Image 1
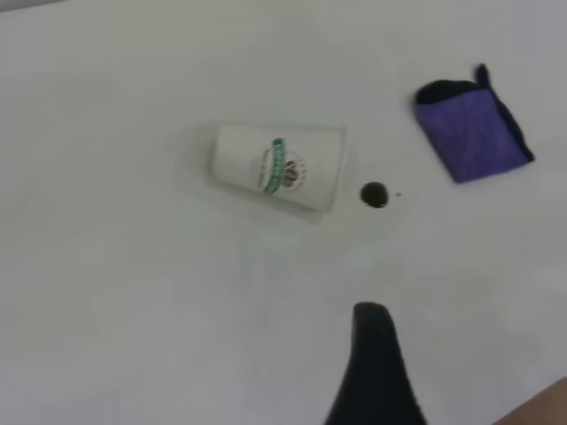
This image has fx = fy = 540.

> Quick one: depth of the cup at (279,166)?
19.6 in from the camera.
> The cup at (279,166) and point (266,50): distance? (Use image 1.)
My estimate is 7.6 in.
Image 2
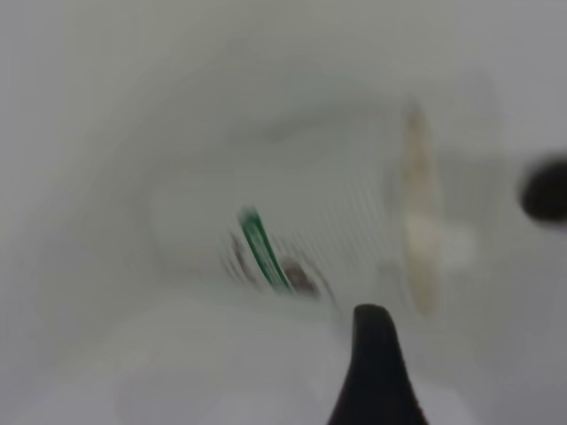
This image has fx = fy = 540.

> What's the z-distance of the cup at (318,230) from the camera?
About 11.8 in.
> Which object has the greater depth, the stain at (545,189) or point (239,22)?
I'd go with point (239,22).
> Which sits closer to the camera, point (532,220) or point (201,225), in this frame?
Point (532,220) is the nearer one.
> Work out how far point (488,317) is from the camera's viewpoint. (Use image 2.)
Maybe 10.8 in.
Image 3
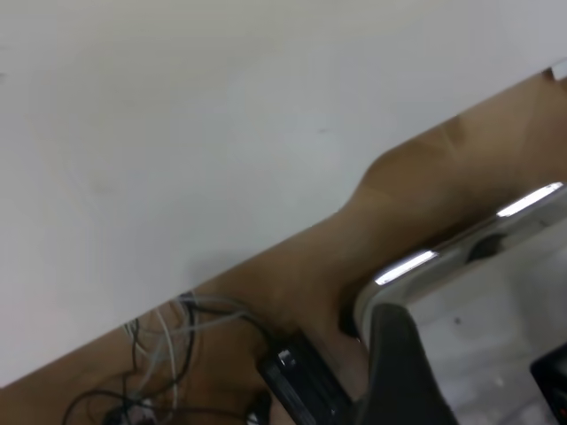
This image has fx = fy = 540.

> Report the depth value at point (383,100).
Approximately 17.3 in.
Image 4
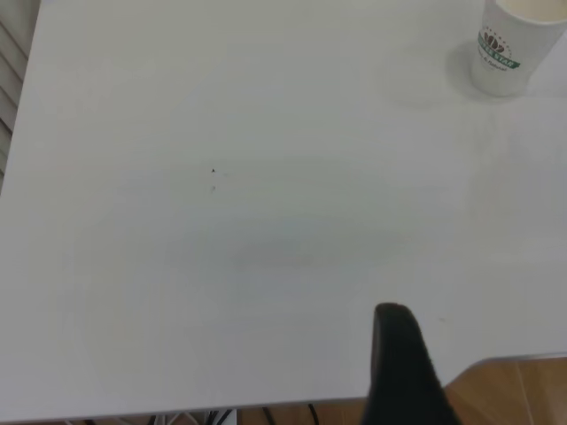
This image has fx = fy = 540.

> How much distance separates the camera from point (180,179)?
The camera is 22.0 in from point (180,179).
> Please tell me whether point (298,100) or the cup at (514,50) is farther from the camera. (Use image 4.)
Point (298,100) is deeper.
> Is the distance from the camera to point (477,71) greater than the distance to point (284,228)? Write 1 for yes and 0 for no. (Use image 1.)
1
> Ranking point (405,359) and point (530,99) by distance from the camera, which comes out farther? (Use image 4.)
Point (530,99).
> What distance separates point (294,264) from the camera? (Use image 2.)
Somewhere near 11.9 in.
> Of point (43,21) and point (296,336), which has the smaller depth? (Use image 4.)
Closer: point (296,336)
